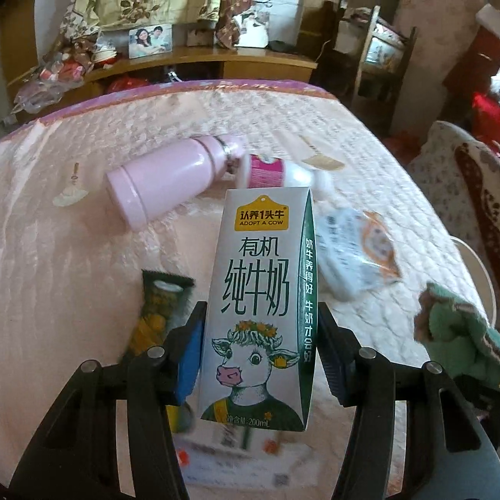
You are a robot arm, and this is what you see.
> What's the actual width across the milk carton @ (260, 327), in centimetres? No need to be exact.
5 centimetres.
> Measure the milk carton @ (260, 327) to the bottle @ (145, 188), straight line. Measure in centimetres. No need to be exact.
17 centimetres.
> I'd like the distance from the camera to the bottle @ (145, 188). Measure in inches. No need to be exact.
8 inches.
